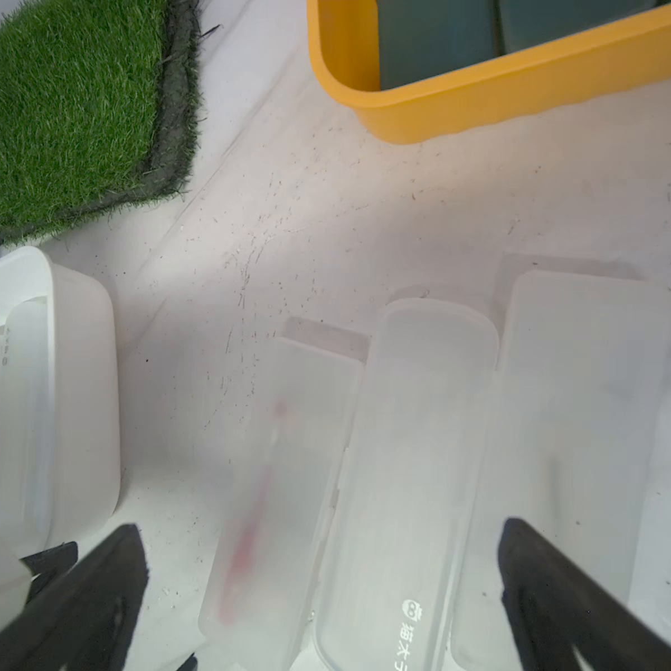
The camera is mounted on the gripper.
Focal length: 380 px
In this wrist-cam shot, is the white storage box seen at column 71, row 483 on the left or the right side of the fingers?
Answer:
In the photo, the white storage box seen at column 71, row 483 is found to the left of the gripper.
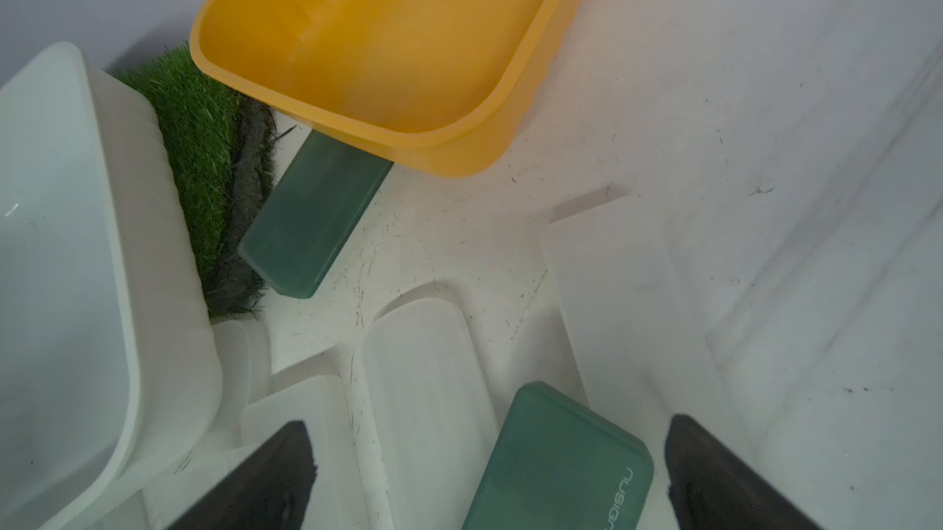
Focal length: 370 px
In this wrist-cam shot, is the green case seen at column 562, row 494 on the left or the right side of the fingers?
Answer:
In the photo, the green case seen at column 562, row 494 is found to the right of the gripper.
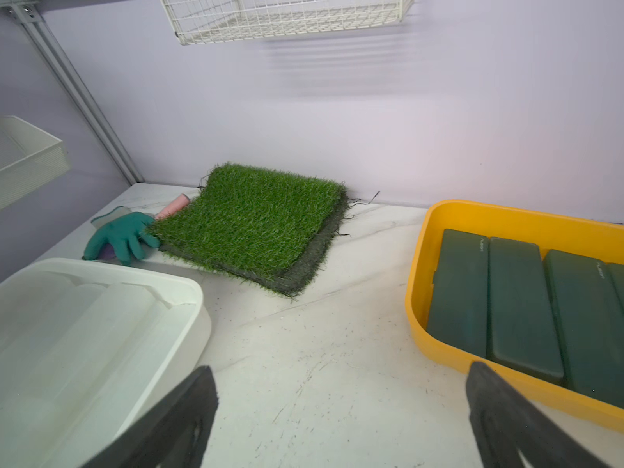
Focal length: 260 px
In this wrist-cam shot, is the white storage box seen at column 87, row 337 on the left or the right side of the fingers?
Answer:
In the photo, the white storage box seen at column 87, row 337 is found to the left of the gripper.
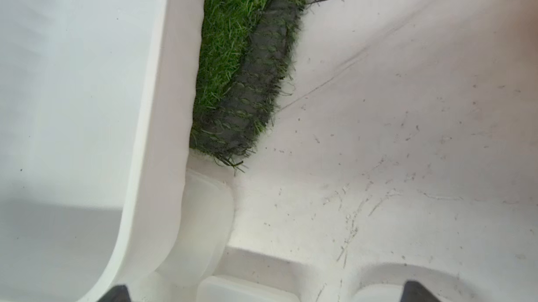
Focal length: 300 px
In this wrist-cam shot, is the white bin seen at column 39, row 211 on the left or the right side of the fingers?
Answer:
In the photo, the white bin seen at column 39, row 211 is found to the left of the gripper.
